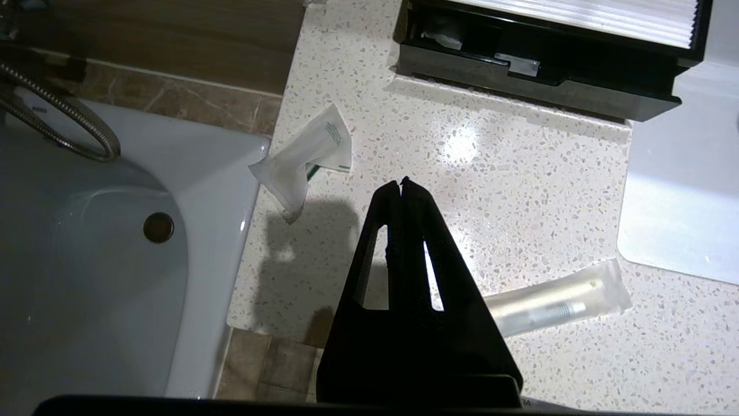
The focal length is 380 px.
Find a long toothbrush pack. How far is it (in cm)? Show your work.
Pixel: (556, 304)
Edges: (552, 280), (565, 323)
Size in the image = sqrt((565 - 552)^2 + (323 - 280)^2) = 45 px
Actual size: about 3.6 cm
Distance from the camera = focal length * actual size / size in the image = 380 * 3.6 / 45 = 30.4 cm
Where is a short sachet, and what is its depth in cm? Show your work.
Pixel: (309, 154)
Edges: (270, 192), (349, 134)
Size in the image = sqrt((349 - 270)^2 + (192 - 134)^2) = 98 px
Actual size: about 8.5 cm
Distance from the camera = focal length * actual size / size in the image = 380 * 8.5 / 98 = 33.0 cm
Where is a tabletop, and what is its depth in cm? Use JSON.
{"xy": [508, 190], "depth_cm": 32.7}
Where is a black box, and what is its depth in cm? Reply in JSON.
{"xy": [537, 92], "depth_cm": 31.1}
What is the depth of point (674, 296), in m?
0.311
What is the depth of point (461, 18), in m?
0.284
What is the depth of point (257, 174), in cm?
32.9
